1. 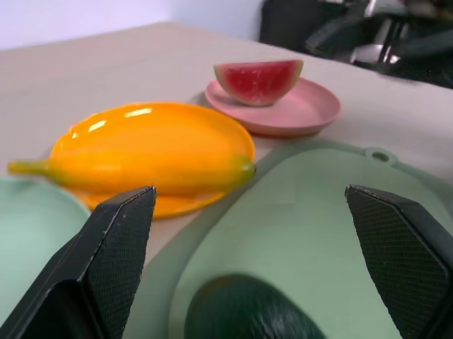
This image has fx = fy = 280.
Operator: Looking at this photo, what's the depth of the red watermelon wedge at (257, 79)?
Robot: approximately 37.8 cm
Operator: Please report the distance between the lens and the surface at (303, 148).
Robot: approximately 32.4 cm
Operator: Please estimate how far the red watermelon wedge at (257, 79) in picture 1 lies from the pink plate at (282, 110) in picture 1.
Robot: approximately 5.9 cm
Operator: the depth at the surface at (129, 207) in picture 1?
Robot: approximately 7.9 cm
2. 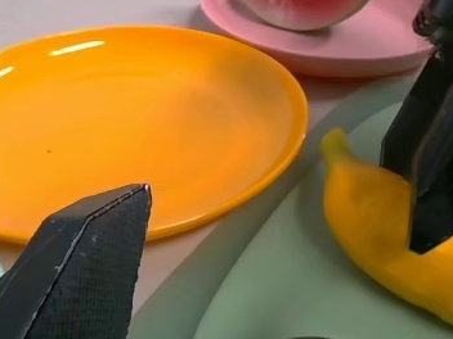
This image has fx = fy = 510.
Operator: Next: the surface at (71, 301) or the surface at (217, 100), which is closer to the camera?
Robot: the surface at (71, 301)
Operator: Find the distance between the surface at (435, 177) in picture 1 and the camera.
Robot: approximately 29.5 cm
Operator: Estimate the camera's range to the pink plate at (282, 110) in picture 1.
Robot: approximately 40.4 cm
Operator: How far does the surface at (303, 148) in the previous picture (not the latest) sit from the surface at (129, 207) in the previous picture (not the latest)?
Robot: approximately 27.3 cm
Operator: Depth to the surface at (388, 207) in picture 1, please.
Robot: approximately 7.7 cm
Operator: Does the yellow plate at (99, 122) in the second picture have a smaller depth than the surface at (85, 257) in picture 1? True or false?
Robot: false
